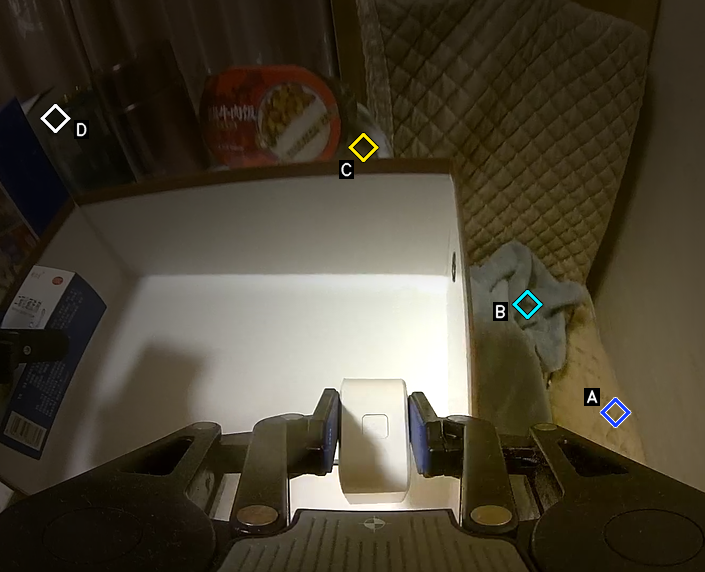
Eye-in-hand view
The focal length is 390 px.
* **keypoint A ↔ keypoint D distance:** 37.2 in
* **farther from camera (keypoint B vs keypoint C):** Keypoint B
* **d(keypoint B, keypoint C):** 13.3 in
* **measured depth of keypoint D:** 15.5 in
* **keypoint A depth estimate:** 20.7 in
